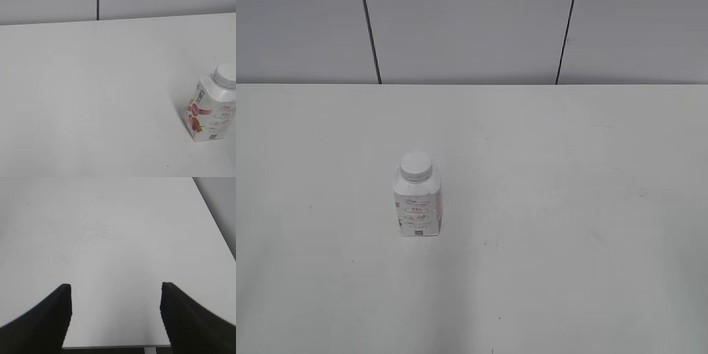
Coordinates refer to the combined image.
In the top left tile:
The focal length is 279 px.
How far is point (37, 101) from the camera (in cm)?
36.2
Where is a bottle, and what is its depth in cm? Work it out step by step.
Pixel: (213, 114)
Endpoints: (196, 141), (234, 66)
Apparent size = sqrt((234 - 196)^2 + (141 - 66)^2) = 84 px
Physical size: about 9.0 cm
Depth = focal length * physical size / apparent size = 279 * 9.0 / 84 = 29.9 cm
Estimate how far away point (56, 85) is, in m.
0.39
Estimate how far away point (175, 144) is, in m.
0.32
